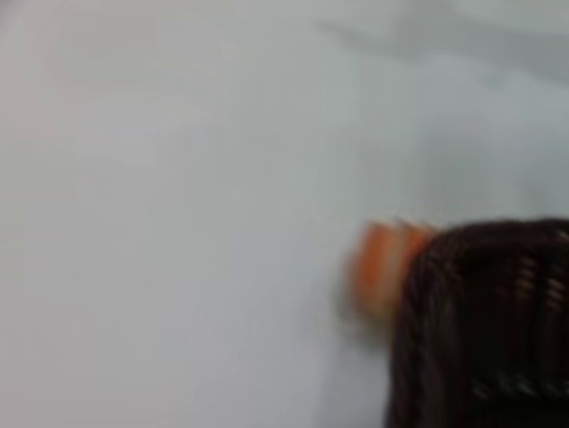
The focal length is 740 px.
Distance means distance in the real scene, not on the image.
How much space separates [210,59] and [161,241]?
0.158m

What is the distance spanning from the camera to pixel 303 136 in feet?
1.577

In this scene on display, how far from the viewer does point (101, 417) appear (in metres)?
0.365

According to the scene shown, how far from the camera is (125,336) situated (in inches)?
15.45

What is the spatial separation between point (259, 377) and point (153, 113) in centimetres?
19.9

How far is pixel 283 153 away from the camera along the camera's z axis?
18.57 inches

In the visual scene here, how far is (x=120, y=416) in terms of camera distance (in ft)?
1.200

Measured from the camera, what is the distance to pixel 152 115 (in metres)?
0.489

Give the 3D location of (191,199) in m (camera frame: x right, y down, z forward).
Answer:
(-0.056, -0.008, 0.447)

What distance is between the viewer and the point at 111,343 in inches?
15.36

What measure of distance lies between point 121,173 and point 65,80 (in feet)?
0.314

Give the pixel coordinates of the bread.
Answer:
(382, 265)

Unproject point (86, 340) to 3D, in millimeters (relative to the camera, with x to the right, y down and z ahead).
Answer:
(-102, 65, 391)

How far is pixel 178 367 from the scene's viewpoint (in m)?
0.382

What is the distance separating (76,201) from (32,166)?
4.1 centimetres
